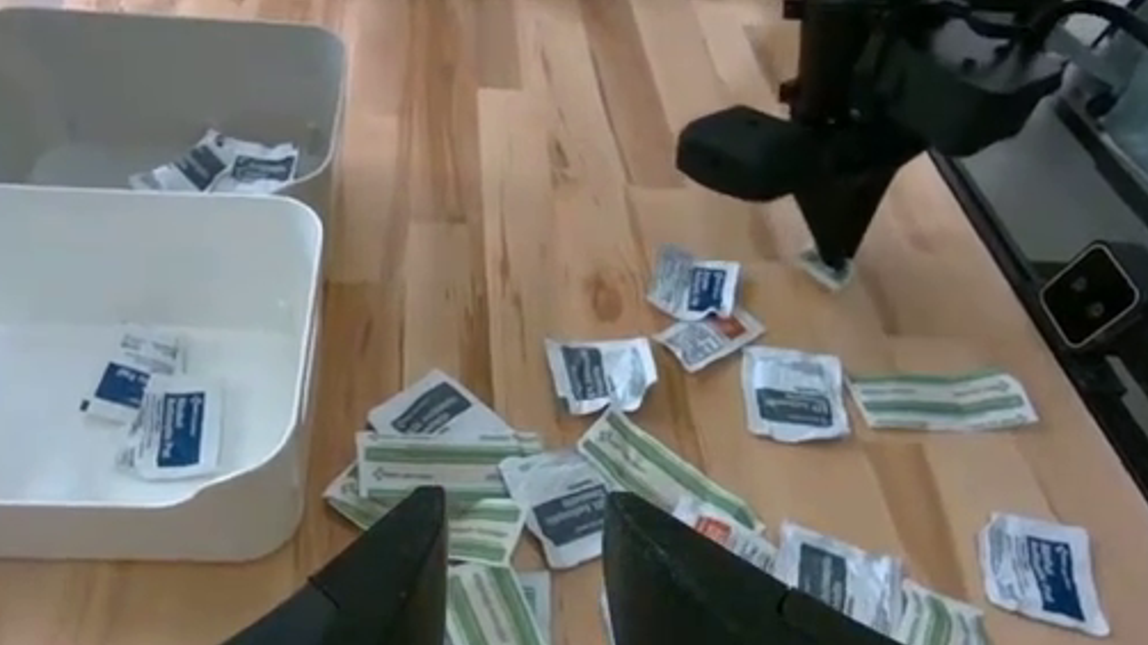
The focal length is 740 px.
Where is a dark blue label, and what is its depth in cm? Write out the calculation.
Position in the image: (1050, 556)
Edge pixels: (1046, 540), (1060, 614)
Apparent span = √((1060 − 1046)² + (614 − 540)²) = 75 px
Physical span ≈ 3.4 cm
Depth = focal length × physical span ÷ apparent span = 740 × 3.4 ÷ 75 = 33.5 cm
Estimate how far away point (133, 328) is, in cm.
35.8
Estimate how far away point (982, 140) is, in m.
0.325
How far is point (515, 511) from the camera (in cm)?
31.6
